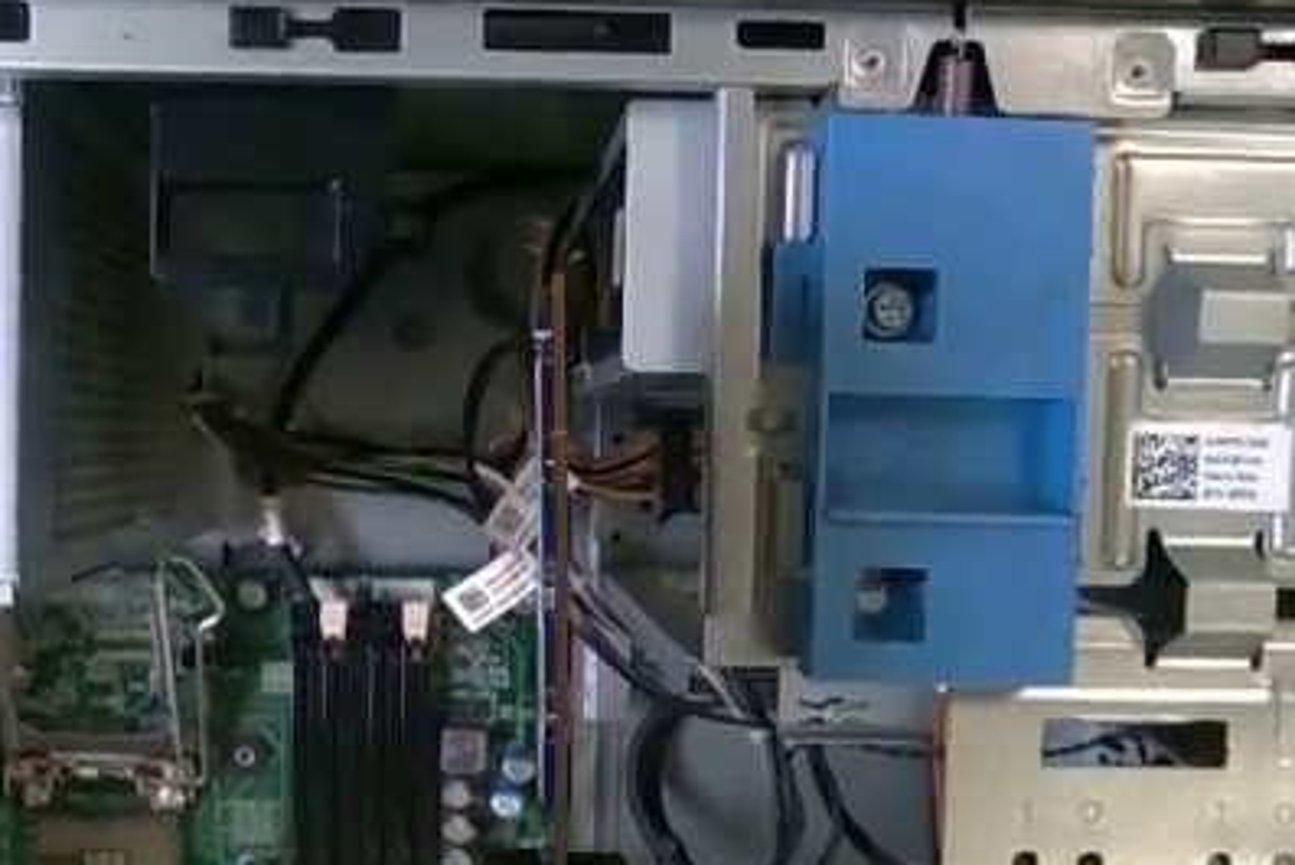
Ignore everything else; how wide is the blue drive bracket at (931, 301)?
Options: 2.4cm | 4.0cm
4.0cm
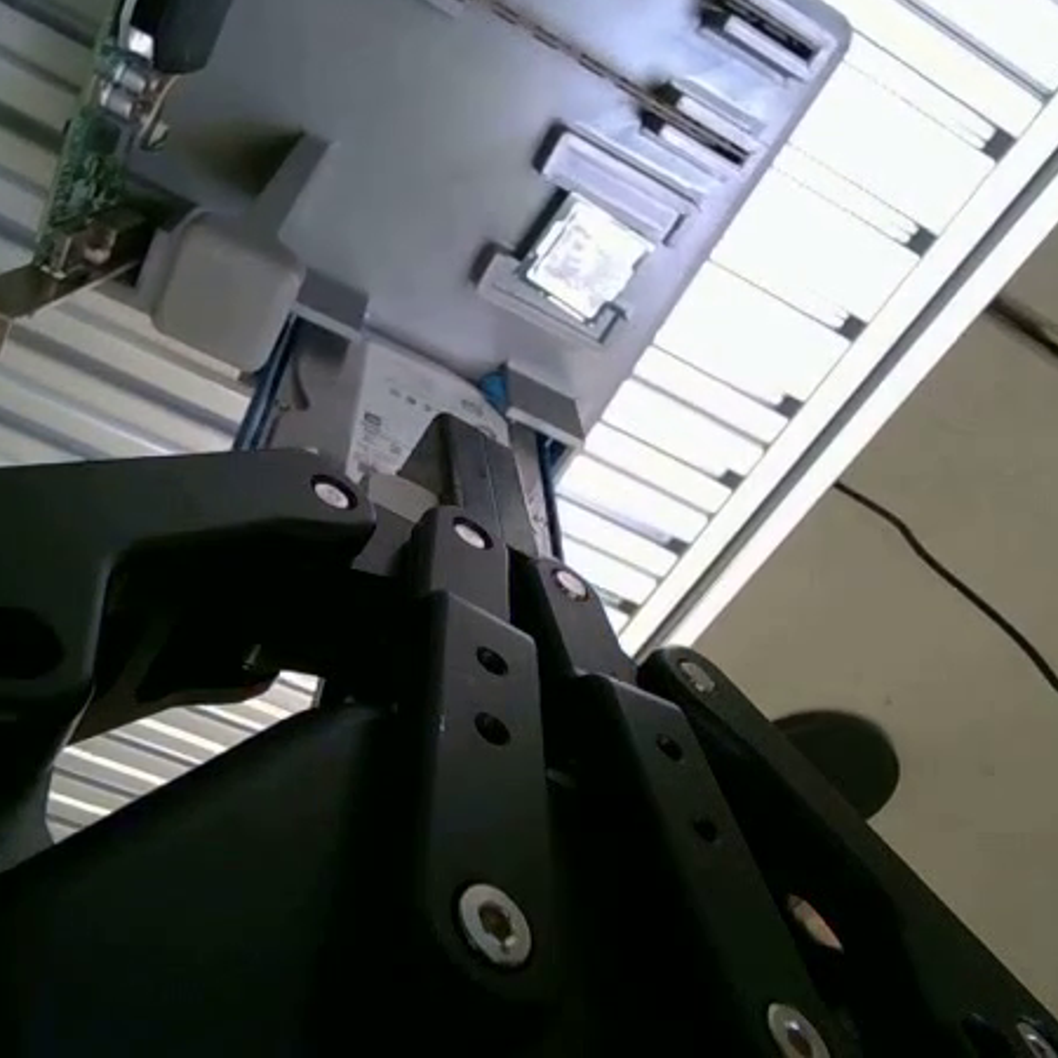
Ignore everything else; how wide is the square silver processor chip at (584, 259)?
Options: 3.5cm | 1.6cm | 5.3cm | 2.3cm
3.5cm
